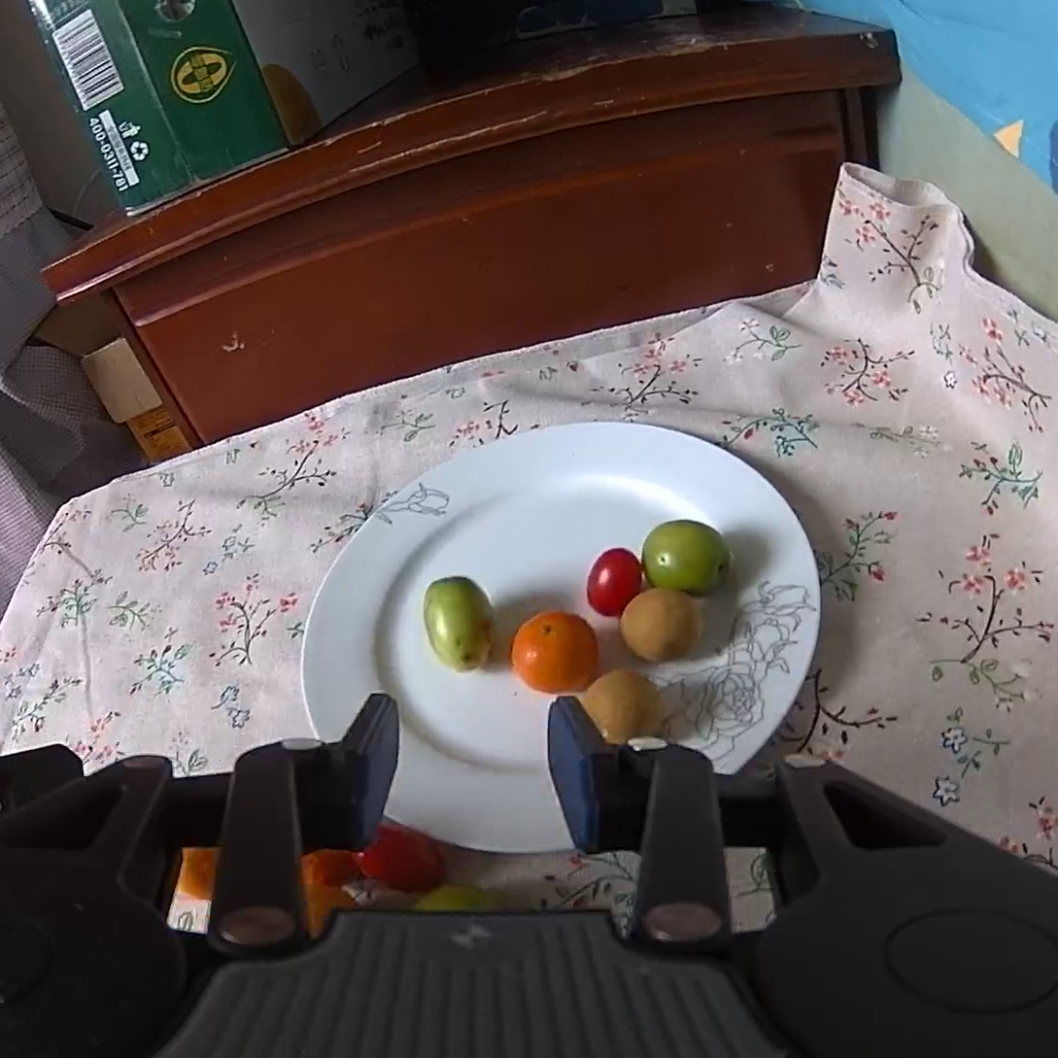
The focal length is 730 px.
(1) To put the oval green fruit seen at (457, 624) where the round green fruit seen at (685, 556) is, should it go right or left in the photo?
Solution: right
(2) Is the oval green fruit seen at (457, 624) narrow enough for a parallel gripper with a 2 inches stroke? Yes or no?
Solution: Yes.
(3) Estimate the width of the round green fruit seen at (685, 556): is it above 3 inches? Yes or no?
Solution: No.
(4) Where the round green fruit seen at (685, 556) currently is, that's where the white plate seen at (528, 502) should go; what's the move in the camera's left/right, up/down and forward/back directions? In inches, please. Use signs: + is right and up and forward.
Solution: 2.0, -0.9, -3.1
